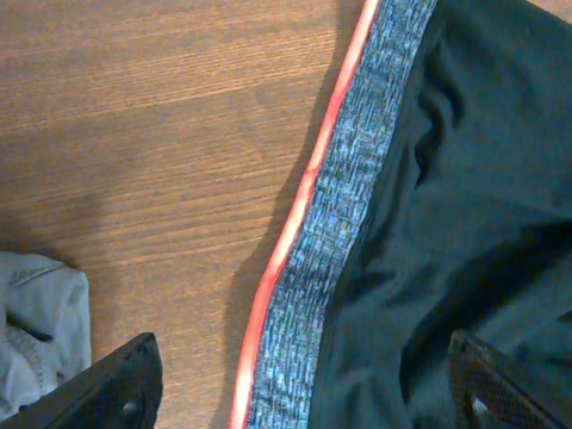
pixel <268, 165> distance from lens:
255 millimetres.
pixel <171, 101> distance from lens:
264 millimetres.
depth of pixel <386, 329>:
234 millimetres.
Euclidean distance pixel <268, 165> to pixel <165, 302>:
108 millimetres.
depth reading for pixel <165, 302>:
243 millimetres.
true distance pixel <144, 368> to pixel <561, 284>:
252 millimetres.
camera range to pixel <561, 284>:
233 millimetres.
